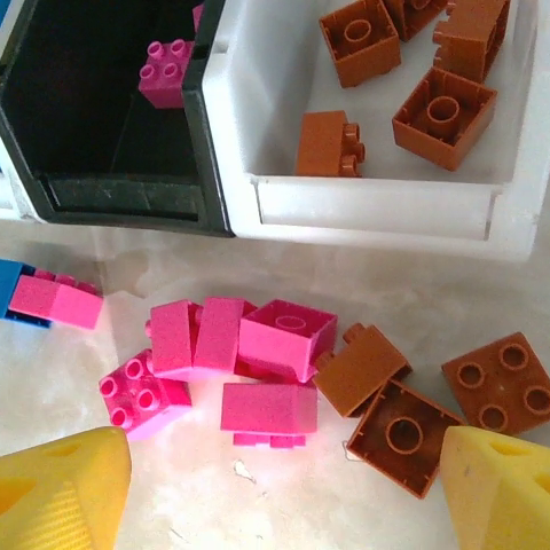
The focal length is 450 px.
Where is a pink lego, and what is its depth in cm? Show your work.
Location: (164, 69)
Opposite edges: (158, 108), (169, 44)
Apparent size = √((169 − 158)² + (108 − 44)²) = 65 px
Physical size ≈ 3.7 cm
Distance from the camera = focal length × physical size ÷ apparent size = 450 × 3.7 ÷ 65 = 25.6 cm
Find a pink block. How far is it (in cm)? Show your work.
Location: (143, 403)
Opposite edges: (122, 366), (163, 427)
Apparent size = √((163 − 122)² + (427 − 366)²) = 73 px
Physical size ≈ 3.5 cm
Distance from the camera = focal length × physical size ÷ apparent size = 450 × 3.5 ÷ 73 = 21.6 cm
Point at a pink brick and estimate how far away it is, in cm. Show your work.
Location: (172, 327)
Opposite edges: (166, 378), (175, 302)
Apparent size = √((175 − 166)² + (378 − 302)²) = 77 px
Physical size ≈ 3.3 cm
Distance from the camera = focal length × physical size ÷ apparent size = 450 × 3.3 ÷ 77 = 19.3 cm
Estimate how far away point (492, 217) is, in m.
0.158
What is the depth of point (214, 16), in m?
0.177
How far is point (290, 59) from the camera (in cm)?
21.6
